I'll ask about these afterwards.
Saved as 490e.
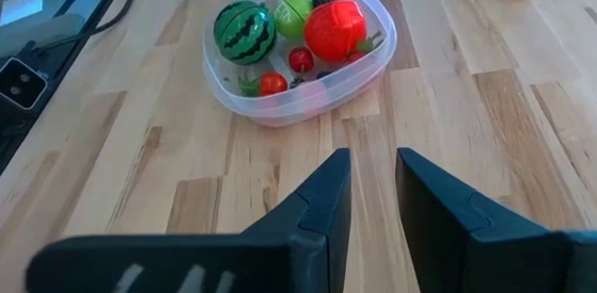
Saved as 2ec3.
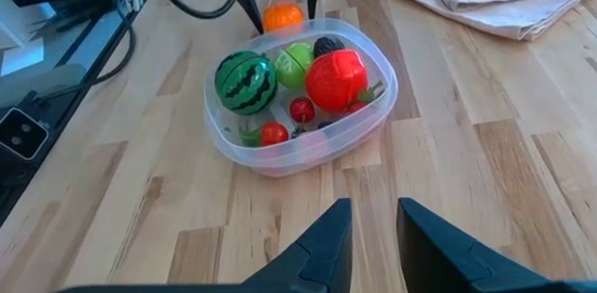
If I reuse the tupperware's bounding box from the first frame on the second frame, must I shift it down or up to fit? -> down
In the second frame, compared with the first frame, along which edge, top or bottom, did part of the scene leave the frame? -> bottom
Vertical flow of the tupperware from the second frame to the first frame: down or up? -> up
